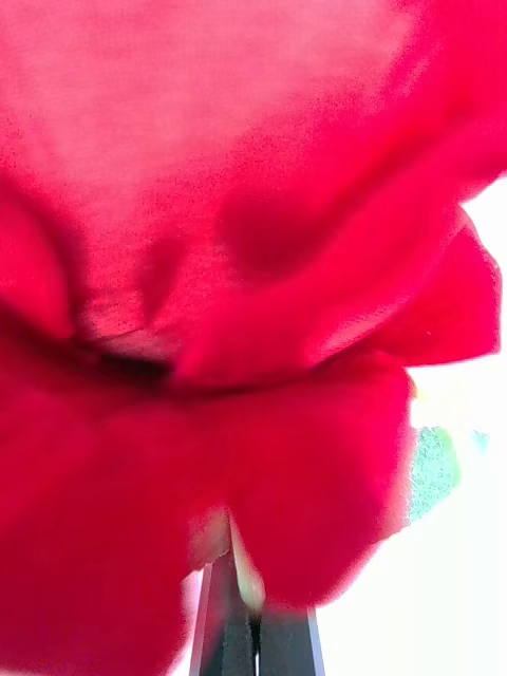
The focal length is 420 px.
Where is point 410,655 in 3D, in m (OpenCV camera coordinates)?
(0.045, 0.087, 0.113)

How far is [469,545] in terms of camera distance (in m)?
0.103

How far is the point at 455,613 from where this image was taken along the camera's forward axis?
10.9 cm

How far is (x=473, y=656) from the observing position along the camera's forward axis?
0.113 meters

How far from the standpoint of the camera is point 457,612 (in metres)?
0.109

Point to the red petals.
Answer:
[243,265]

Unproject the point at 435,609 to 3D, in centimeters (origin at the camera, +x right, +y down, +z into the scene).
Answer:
(5.0, 7.2, 10.9)

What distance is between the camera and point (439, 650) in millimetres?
113

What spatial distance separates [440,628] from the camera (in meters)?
0.111

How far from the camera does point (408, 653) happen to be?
0.113 metres

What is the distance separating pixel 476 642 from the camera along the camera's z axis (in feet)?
0.365
